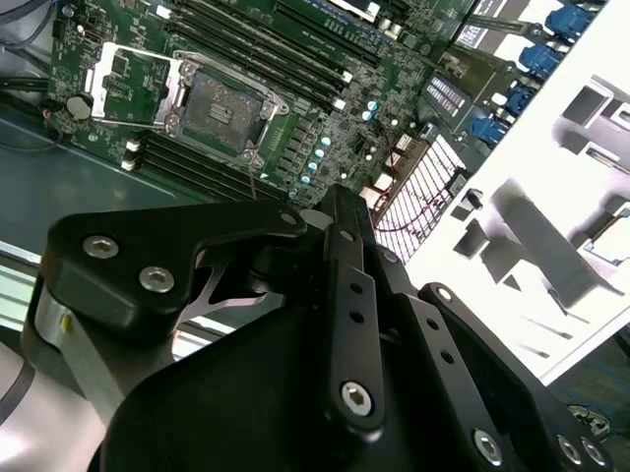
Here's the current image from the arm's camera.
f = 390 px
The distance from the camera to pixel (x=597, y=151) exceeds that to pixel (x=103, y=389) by 268 mm.
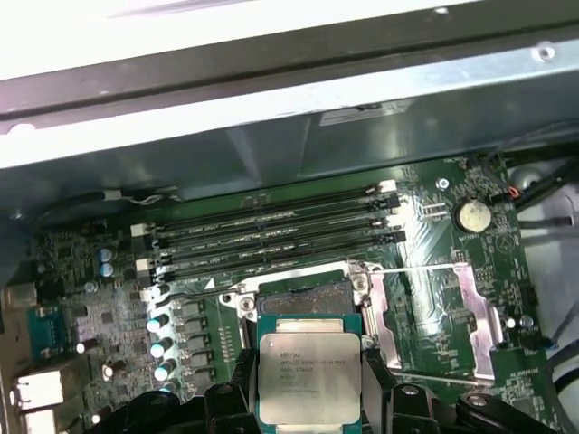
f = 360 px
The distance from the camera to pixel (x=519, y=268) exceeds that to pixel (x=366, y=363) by 87 mm.
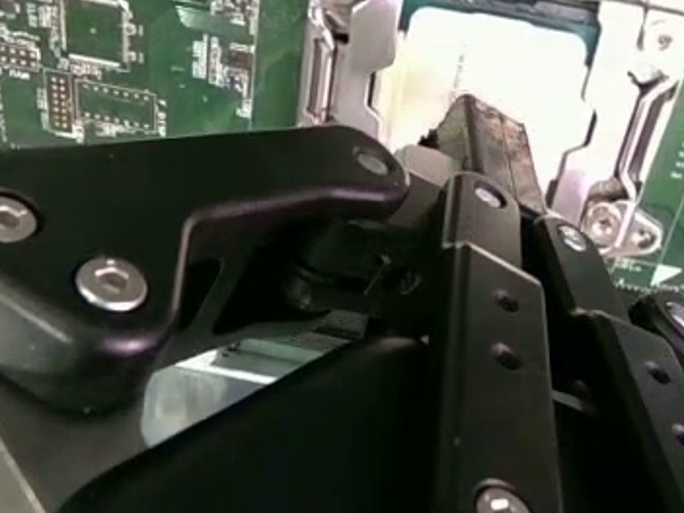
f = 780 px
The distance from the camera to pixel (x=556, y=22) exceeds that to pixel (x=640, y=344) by 60 mm.
